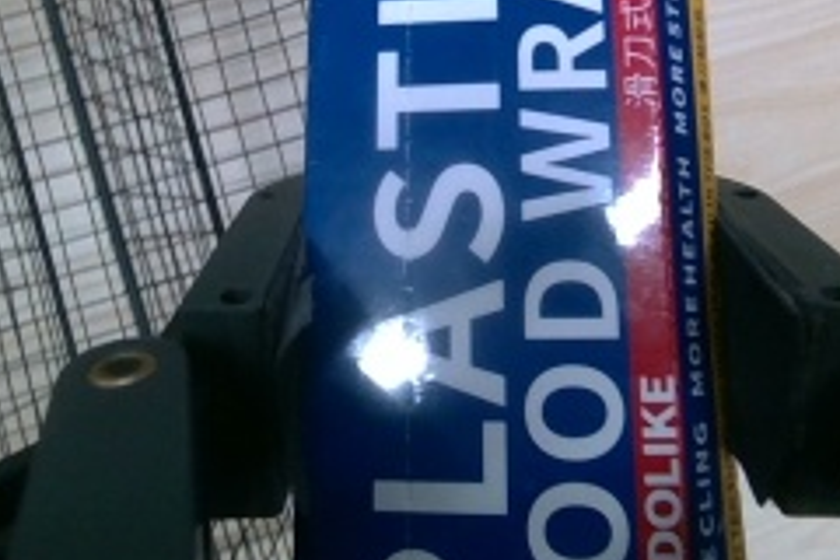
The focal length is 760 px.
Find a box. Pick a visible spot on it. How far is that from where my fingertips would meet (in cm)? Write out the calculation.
Where the fingertips would meet: at (492, 232), depth ≈ 11.4 cm
Box: at (516, 470), depth ≈ 7.6 cm
Forward = object depth − fingertip depth = 7.6 − 11.4 = -3.8 cm
Right of the fingertips ≈ -0.1 cm
Down from the fingertips ≈ 2.1 cm
Total distance = √(forward² + right² + down²) = √((-3.8)² + (-0.1)² + 2.1²) = 4.3 cm
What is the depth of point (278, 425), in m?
0.07
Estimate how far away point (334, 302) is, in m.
0.08
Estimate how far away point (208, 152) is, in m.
0.33
